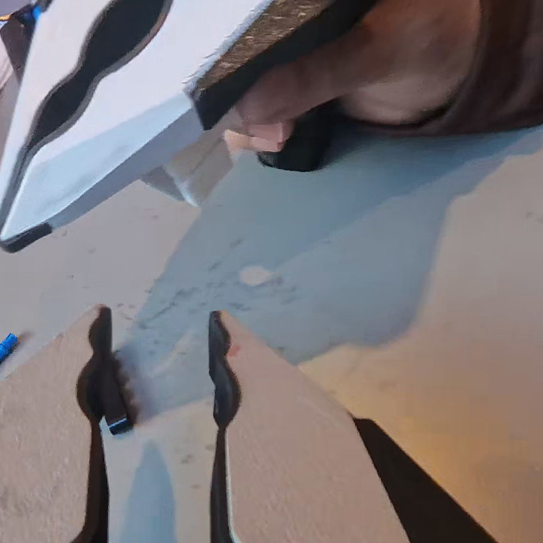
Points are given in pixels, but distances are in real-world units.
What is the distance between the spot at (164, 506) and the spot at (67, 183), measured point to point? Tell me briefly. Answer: I'd say 106 mm.
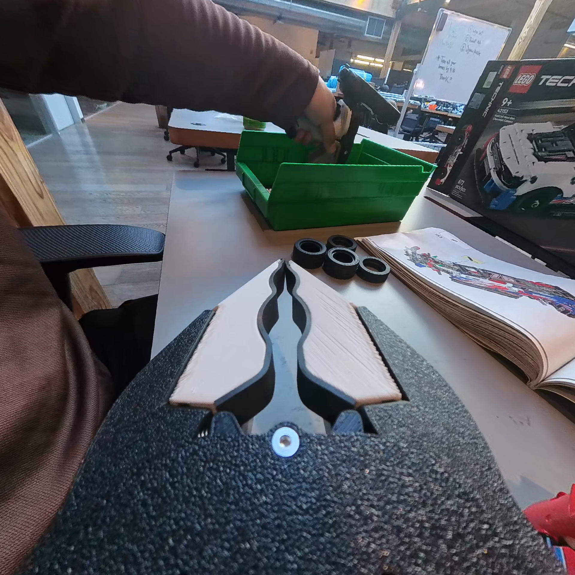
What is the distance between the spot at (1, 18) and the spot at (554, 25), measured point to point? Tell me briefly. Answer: I'd say 8725 mm.
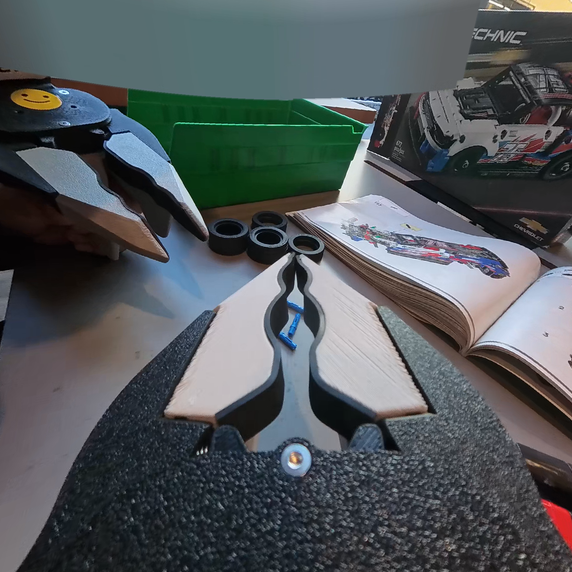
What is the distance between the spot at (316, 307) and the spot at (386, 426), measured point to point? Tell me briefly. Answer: I'd say 46 mm.
